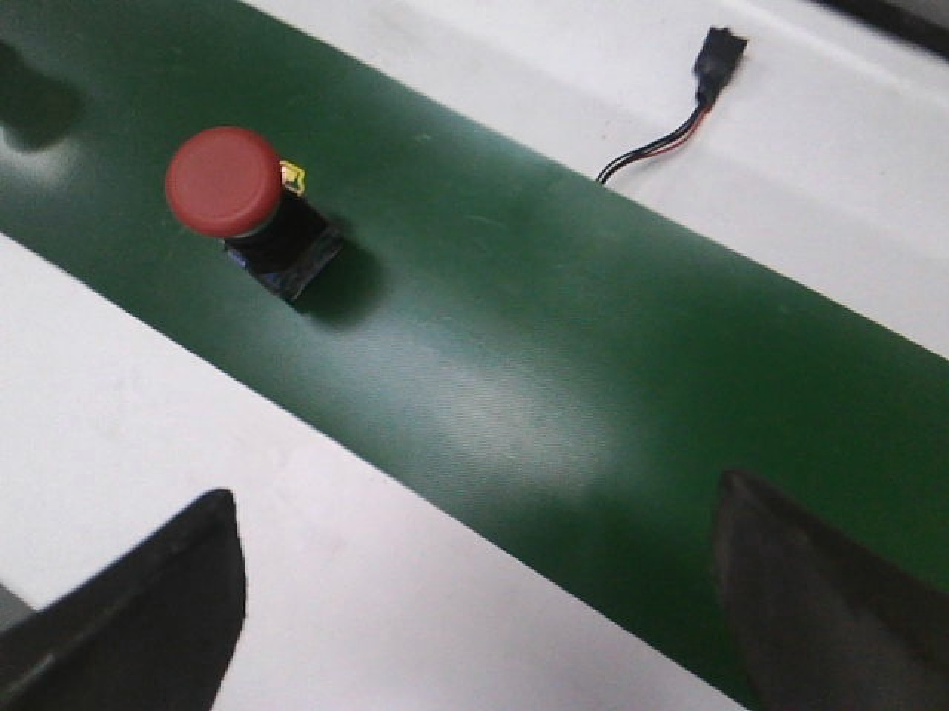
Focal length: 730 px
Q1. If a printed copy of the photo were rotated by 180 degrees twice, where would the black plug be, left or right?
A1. right

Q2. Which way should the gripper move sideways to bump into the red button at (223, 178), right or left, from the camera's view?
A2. left

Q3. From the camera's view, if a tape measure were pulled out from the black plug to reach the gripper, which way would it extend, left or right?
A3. left

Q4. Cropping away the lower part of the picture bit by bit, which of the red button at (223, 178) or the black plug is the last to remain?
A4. the black plug

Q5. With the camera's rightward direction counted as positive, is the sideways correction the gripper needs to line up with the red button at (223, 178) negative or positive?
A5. negative

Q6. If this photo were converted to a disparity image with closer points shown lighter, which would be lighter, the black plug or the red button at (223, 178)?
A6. the red button

